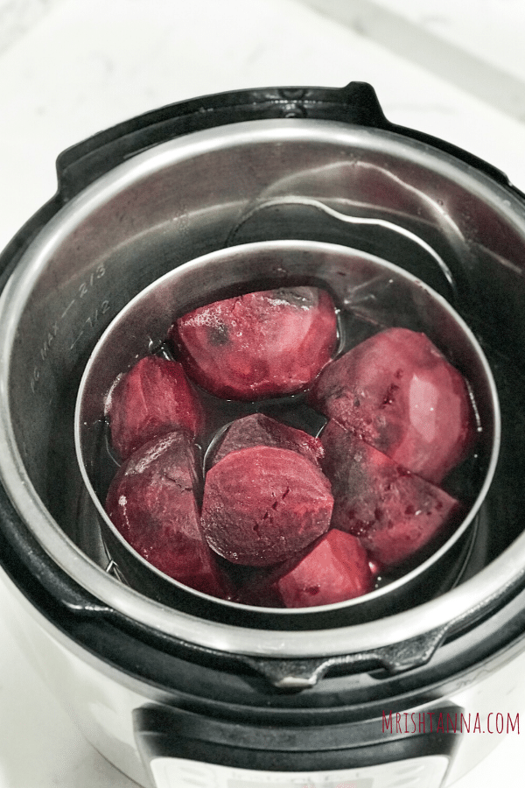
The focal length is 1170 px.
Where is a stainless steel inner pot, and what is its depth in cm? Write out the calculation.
Position in the image: (359, 318)
Opposite edges: (82, 377), (495, 398)
Apparent size = √((495 - 82)² + (398 - 377)²) = 414 px
Physical size ≈ 19.4 cm
Depth = focal length · physical size / apparent size = 1170 · 19.4 / 414 = 54.8 cm
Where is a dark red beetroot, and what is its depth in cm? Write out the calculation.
Position in the image: (165, 512)
Opposite edges: (141, 447), (197, 589)
Apparent size = √((197 - 141)² + (589 - 447)²) = 153 px
Physical size ≈ 6.4 cm
Depth = focal length · physical size / apparent size = 1170 · 6.4 / 153 = 48.9 cm
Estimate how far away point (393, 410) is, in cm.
52.0
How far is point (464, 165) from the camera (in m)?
0.534
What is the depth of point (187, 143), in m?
0.546
